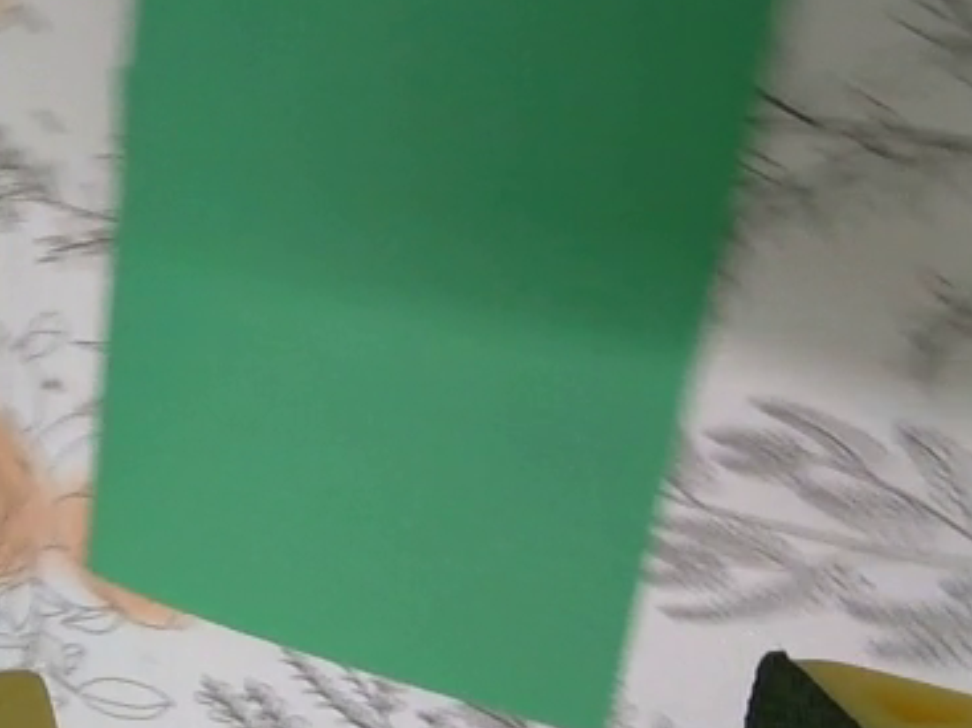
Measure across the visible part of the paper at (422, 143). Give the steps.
Real span ~ 9.5 cm
Opposite edges: (128, 77), (728, 212)
Span in pixels = sqrt((728 - 128)**2 + (212 - 77)**2) = 615 px
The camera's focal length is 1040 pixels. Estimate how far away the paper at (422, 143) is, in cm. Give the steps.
Depth = focal length * real span / span in pixels = 1040 * 9.5 / 615 = 16.1 cm
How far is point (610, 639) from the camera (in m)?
0.158
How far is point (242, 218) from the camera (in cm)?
16.5
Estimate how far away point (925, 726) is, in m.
0.075
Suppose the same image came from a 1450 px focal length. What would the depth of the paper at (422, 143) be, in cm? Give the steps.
Depth = focal length * real span / span in pixels = 1450 * 9.5 / 615 = 22.4 cm
